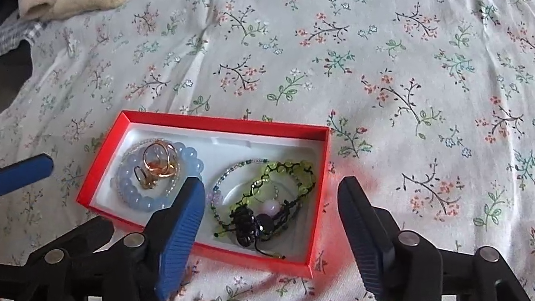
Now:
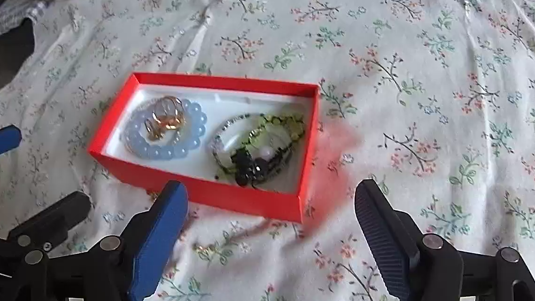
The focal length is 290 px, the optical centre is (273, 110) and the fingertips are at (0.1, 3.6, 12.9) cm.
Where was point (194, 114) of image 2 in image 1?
[189, 160]
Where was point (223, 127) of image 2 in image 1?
[222, 176]
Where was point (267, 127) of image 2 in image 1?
[271, 177]
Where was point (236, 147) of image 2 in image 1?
[237, 201]
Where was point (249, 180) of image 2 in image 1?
[252, 241]
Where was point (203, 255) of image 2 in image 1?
out of view
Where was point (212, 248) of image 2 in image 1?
out of view
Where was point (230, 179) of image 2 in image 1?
[231, 236]
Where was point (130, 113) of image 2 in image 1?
[121, 157]
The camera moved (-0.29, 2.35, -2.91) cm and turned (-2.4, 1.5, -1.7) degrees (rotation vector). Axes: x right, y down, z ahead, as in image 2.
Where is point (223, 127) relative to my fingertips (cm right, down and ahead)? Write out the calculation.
Same point in image 1: (222, 176)
Lens distortion: small
With the camera's turn undone = (222, 176) rotated by (2.4, -1.5, 1.7) degrees = (213, 162)
Parallax in y = 162 - 127 = 35 px
Pixels from centre = 162 - 110 = 52 px
Depth = (focal length × move down - pixels from centre × move ahead) / parallax = (290 × 2.35 - 52 × (-2.91)) / 35 = (681.5 - (-151.32)) / 35 = 832.82 / 35 = 23.8 cm
Right of the camera = (x - centre x) × depth / focal length = (223 - 273) × 23.8 / 290 = -4.1 cm
Down from the camera = (y - centre y) × depth / focal length = (127 - 110) × 23.8 / 290 = 1.4 cm
From the fingertips = (right, down, depth) - fingertips = (-4.1, 1.4, 23.8) - (0.1, 3.6, 12.9) = (-4.2, -2.2, 10.9) cm
Between the fingers? no
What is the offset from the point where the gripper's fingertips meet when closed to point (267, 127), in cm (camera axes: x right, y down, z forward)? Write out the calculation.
Same point in image 1: (271, 177)
Lens distortion: small
With the camera's turn undone = (271, 177) rotated by (2.4, -1.5, 1.7) degrees = (262, 164)
Parallax in y = 164 - 127 = 37 px
Pixels from centre = 164 - 110 = 54 px
Depth = (focal length × move down - pixels from centre × move ahead) / parallax = (290 × 2.35 - 54 × (-2.91)) / 37 = (681.5 - (-157.14)) / 37 = 838.64 / 37 = 22.7 cm
Right of the camera = (x - centre x) × depth / focal length = (267 - 273) × 22.7 / 290 = -0.5 cm
Down from the camera = (y - centre y) × depth / focal length = (127 - 110) × 22.7 / 290 = 1.3 cm
From the fingertips = (right, down, depth) - fingertips = (-0.5, 1.3, 22.7) - (0.1, 3.6, 12.9) = (-0.6, -2.3, 9.8) cm
Between the fingers? no
